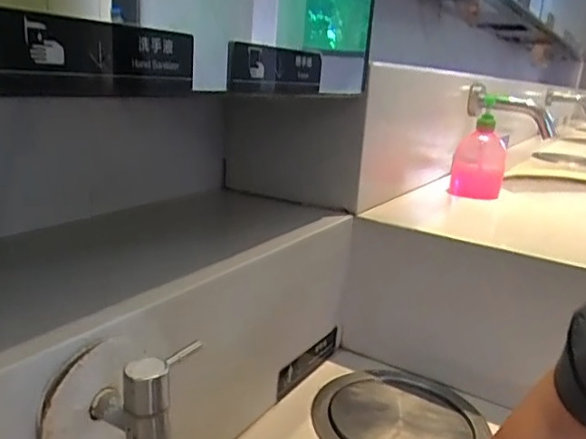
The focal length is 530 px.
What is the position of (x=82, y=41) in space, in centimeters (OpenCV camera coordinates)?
(-13.8, -11.7, 35.2)

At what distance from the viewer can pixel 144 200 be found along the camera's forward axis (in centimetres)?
64.3

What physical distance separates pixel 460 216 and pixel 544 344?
54.5 cm

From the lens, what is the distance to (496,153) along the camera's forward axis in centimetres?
89.2

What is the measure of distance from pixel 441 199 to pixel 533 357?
0.515 m

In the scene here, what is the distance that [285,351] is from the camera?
615mm

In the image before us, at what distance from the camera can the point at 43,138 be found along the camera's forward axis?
412 millimetres

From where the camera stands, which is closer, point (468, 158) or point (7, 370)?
point (7, 370)

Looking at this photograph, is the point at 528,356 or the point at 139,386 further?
the point at 528,356

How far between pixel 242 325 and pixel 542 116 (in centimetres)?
80.5

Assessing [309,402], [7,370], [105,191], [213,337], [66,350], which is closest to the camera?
[7,370]

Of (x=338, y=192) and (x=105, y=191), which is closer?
(x=105, y=191)

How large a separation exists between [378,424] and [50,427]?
1.220 feet

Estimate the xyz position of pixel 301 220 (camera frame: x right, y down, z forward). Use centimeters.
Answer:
(1.1, 0.1, 72.2)

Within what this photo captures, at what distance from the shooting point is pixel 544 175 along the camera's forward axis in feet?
4.235

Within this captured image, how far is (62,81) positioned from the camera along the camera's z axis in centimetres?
30.8

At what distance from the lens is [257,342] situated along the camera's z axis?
56.8 centimetres

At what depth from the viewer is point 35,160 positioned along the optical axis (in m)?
0.446

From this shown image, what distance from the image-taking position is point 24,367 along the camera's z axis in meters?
0.327

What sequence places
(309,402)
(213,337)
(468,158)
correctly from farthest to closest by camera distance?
1. (468,158)
2. (309,402)
3. (213,337)

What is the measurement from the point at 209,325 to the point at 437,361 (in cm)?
34.6

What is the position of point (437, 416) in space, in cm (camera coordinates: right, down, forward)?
(17.0, 23.3, 62.8)

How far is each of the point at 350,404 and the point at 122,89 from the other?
45.2 cm
